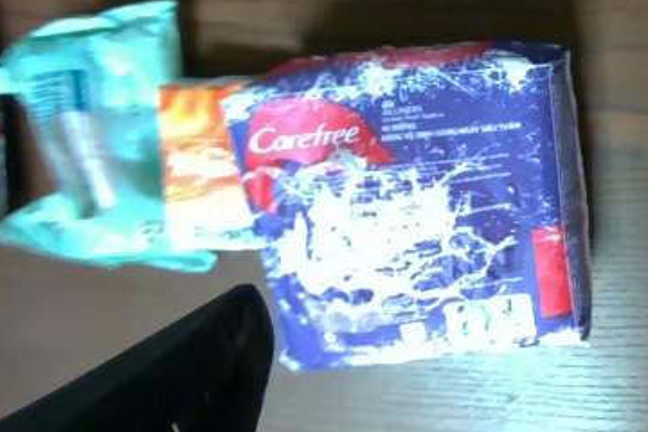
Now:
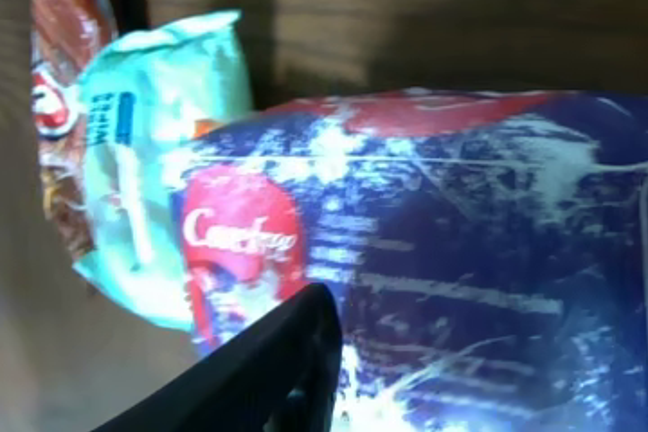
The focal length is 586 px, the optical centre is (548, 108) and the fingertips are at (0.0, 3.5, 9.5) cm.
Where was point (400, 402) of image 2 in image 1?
[445, 186]
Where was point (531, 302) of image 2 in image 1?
[507, 125]
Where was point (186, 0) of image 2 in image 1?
out of view
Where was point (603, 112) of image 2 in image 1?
[518, 47]
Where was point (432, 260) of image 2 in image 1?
[455, 118]
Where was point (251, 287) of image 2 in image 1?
[319, 165]
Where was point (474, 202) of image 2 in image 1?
[476, 88]
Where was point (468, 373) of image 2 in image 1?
[479, 164]
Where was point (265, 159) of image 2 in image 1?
[323, 90]
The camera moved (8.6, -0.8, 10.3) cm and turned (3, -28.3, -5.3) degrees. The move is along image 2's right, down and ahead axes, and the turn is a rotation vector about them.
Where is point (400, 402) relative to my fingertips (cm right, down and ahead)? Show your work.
Same point in image 1: (445, 186)
Lens distortion: small
With the camera's turn undone = (445, 186) rotated by (-3, 28.3, 5.3) degrees = (733, 225)
Parallax in x = 733 - 400 = 333 px
Pixels from centre = 733 - 548 = 185 px
Depth = (focal length * move right - pixels from centre * move ahead) / parallax = (586 * 8.6 - 185 * 10.3) / 333 = (5039.6 - 1905.5) / 333 = 3134.1 / 333 = 9.4 cm
Right of the camera = (x - centre x) * depth / focal length = (400 - 548) * 9.4 / 586 = -2.4 cm
Down from the camera = (y - centre y) * depth / focal length = (402 - 108) * 9.4 / 586 = 4.7 cm
From the fingertips = (right, down, depth) - fingertips = (-2.4, 4.7, 9.4) - (0.0, 3.5, 9.5) = (-2.4, 1.2, -0.1) cm
Would the fingertips close on that exact spot? maybe
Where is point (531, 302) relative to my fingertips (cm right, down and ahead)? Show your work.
Same point in image 1: (507, 125)
Lens distortion: small
With the camera's turn undone = (507, 125) rotated by (-3, 28.3, 5.3) degrees = (809, 170)
Parallax in x = 809 - 531 = 278 px
Pixels from centre = 809 - 548 = 261 px
Depth = (focal length * move right - pixels from centre * move ahead) / parallax = (586 * 8.6 - 261 * 10.3) / 278 = (5039.6 - 2688.3) / 278 = 2351.3 / 278 = 8.5 cm
Right of the camera = (x - centre x) * depth / focal length = (531 - 548) * 8.5 / 586 = -0.2 cm
Down from the camera = (y - centre y) * depth / focal length = (302 - 108) * 8.5 / 586 = 2.8 cm
From the fingertips = (right, down, depth) - fingertips = (-0.2, 2.8, 8.5) - (0.0, 3.5, 9.5) = (-0.2, -0.7, -1.0) cm
Would the fingertips close on that exact spot? maybe
